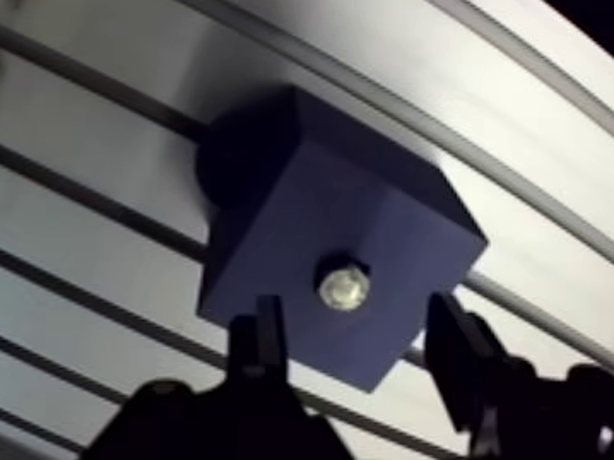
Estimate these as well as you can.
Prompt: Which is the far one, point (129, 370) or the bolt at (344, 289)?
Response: Point (129, 370) sits farther back.

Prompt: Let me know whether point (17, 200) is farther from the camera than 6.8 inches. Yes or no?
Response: Yes

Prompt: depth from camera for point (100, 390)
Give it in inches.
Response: 13.0 inches.

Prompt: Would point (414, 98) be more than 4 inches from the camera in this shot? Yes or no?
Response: Yes

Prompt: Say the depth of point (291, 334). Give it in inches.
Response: About 9.1 inches from the camera.

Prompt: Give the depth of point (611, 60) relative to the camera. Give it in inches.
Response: The depth is 10.4 inches.

